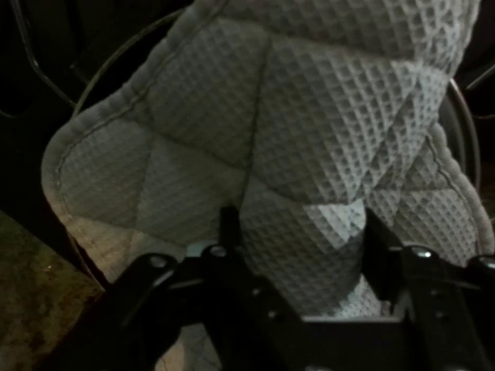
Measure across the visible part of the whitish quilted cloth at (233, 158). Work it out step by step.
Actual size ≈ 17.4 cm
Edges: (44, 158), (451, 158)
Apparent size = 451 - 44 = 407 px
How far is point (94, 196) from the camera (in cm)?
17.9
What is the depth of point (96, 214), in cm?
18.4
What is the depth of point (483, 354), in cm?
7.6
